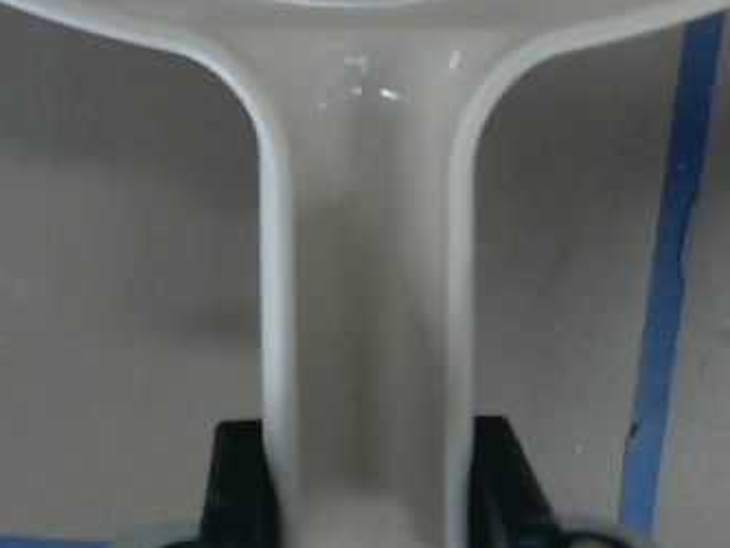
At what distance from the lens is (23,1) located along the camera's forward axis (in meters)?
0.144

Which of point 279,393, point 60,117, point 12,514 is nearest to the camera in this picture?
point 279,393

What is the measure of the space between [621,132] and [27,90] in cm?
16.1

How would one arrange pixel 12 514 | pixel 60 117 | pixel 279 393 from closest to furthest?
pixel 279 393, pixel 60 117, pixel 12 514

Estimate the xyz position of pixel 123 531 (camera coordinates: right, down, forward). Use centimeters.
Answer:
(-7.2, 7.6, 30.4)

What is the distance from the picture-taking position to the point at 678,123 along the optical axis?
11.00 inches

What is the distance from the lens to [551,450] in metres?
0.302

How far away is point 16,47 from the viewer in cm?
26.7

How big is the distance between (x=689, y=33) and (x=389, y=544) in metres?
0.182

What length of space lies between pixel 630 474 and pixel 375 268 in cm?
18.6

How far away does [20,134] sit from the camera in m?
0.273

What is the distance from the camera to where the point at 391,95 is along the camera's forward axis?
5.71 inches

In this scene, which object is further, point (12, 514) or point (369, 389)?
point (12, 514)

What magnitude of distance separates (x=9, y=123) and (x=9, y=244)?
34mm

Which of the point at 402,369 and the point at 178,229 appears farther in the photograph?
the point at 178,229

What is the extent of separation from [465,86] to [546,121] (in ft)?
0.460

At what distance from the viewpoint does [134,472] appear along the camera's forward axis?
0.299 m

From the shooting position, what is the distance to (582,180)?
11.12 inches

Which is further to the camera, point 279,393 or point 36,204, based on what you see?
point 36,204

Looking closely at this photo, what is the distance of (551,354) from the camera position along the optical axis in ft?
0.967

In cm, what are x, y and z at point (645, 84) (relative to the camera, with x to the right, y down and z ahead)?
(7.4, -5.1, 27.7)

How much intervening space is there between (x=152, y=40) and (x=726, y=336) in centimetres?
20.6

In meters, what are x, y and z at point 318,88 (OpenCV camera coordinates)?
(-0.007, -0.026, 0.145)
